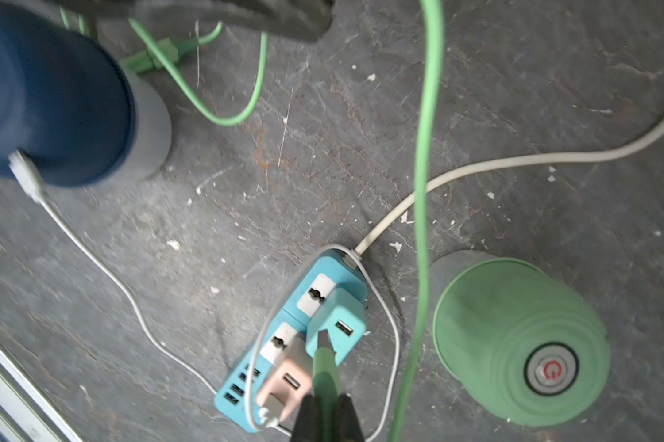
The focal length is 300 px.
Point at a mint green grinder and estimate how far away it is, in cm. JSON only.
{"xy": [520, 335], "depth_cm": 15.6}
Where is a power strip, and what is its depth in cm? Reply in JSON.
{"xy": [328, 276], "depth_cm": 23.5}
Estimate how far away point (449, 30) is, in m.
0.24
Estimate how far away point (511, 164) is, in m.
0.25
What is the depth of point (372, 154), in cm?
25.1
